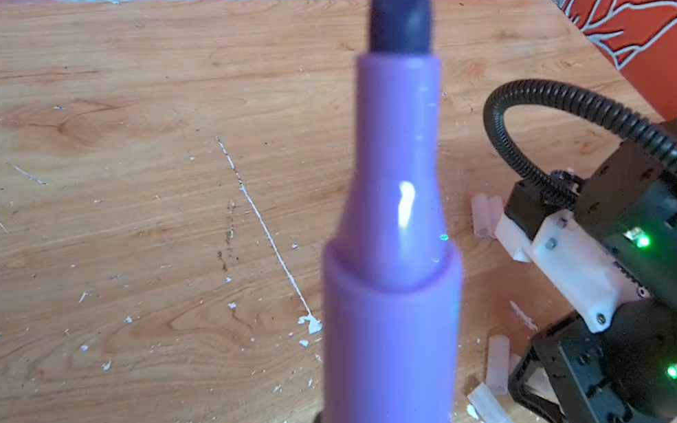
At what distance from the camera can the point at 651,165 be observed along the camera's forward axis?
17.7cm

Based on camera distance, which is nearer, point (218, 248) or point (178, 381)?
point (178, 381)

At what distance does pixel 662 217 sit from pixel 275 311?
0.247m

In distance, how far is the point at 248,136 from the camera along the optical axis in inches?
16.51

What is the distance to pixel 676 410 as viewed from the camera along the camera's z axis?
22.9 centimetres

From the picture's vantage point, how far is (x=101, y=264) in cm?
33.2

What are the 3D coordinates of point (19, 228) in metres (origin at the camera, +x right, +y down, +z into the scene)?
(-0.216, 0.009, 0.334)

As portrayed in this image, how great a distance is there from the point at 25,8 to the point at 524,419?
1.778 ft

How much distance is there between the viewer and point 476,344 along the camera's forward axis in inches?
14.10

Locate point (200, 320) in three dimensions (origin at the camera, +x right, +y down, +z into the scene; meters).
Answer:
(-0.091, 0.067, 0.326)

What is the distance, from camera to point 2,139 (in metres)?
0.367

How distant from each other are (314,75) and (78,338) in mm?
303

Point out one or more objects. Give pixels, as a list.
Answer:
- purple pen [396,231]

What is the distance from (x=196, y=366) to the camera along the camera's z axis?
31.0 centimetres

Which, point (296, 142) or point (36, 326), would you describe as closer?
point (36, 326)

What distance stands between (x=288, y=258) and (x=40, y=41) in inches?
11.64

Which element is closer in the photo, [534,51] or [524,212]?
[524,212]

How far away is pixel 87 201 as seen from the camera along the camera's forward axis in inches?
13.92
